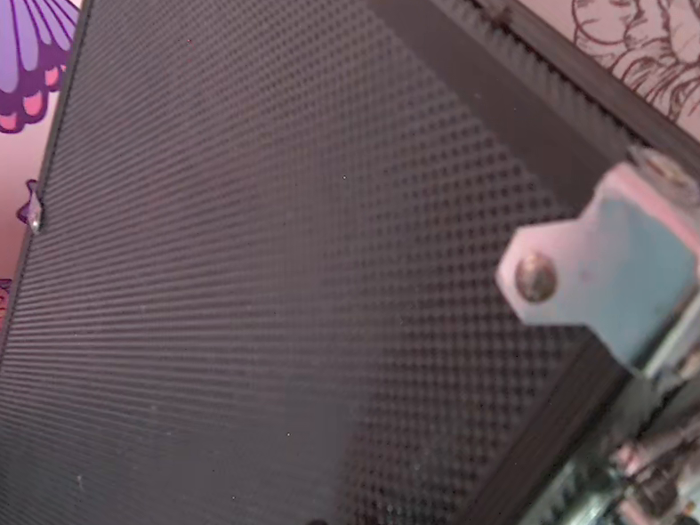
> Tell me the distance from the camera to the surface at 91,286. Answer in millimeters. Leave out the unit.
207
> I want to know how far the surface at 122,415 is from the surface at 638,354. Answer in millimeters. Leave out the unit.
155
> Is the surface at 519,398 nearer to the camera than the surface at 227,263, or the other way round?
surface at 519,398
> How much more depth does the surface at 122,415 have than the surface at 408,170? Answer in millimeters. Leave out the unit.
94
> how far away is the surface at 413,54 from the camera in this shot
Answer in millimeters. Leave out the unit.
89
